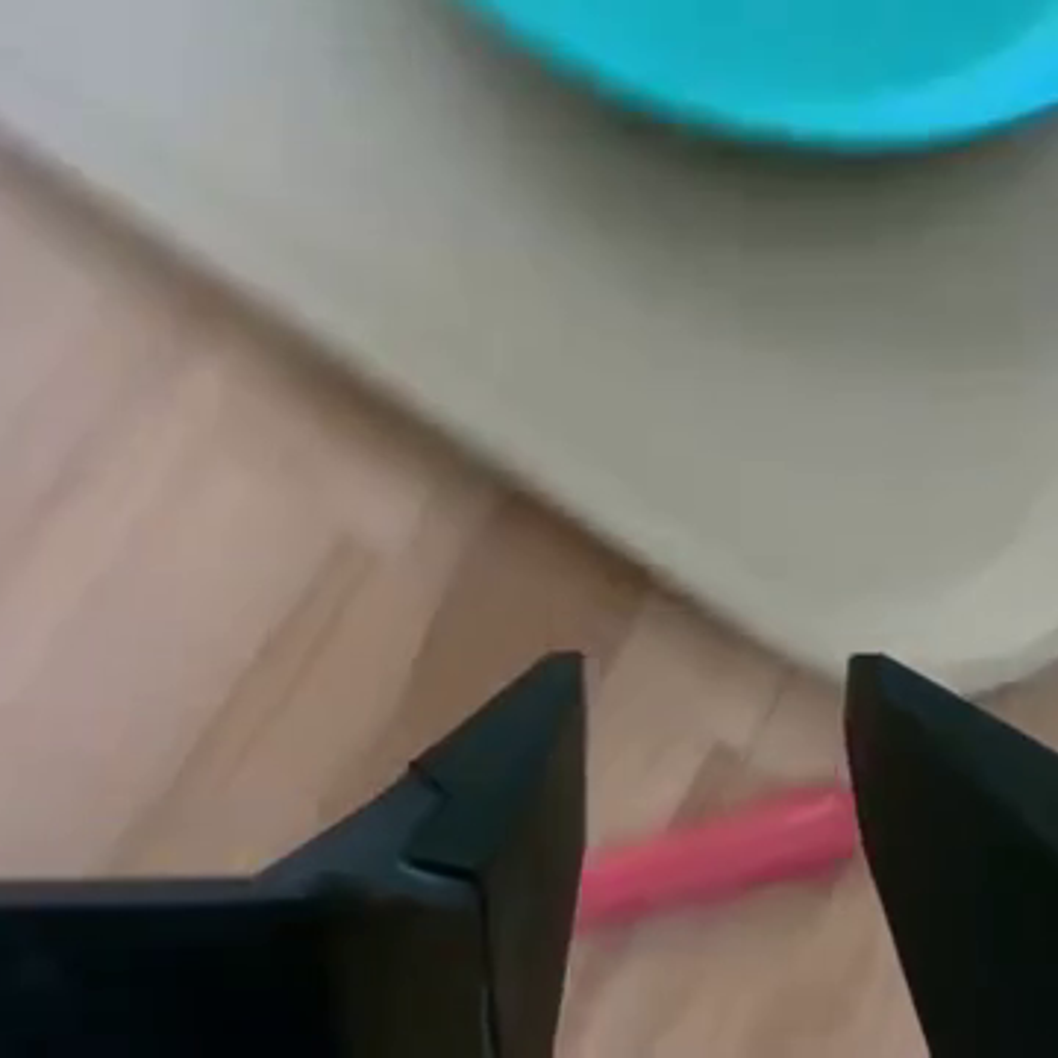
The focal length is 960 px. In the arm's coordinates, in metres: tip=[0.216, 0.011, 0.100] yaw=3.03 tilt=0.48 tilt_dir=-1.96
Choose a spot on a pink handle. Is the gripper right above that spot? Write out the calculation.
Pink handle: pixel (718, 853)
Spot straight below the gripper: (623, 673)
Offset right in the picture: about 0.024 m
Offset up in the picture: about -0.045 m
Picture right, in the arm's axes = (cos(yaw), sin(yaw)) = (cos(3.03), sin(3.03)) = (-0.994, 0.111)
Picture up, in the arm's axes = (-sin(yaw), cos(yaw)) = (-0.111, -0.994)
Move = offset right * picture right + offset up * picture up = 0.024 * (-0.994, 0.111) + (-0.045) * (-0.111, -0.994) = (-0.019, 0.047) m
New position = tip + move = (0.216, 0.011) + (-0.019, 0.047) = (0.197, 0.058) m
Distance to move = sqrt((-0.019)^2 + 0.047^2) = 0.051 m
Lined up (within 0.02 m)? 0.051 >= 0.02, so no
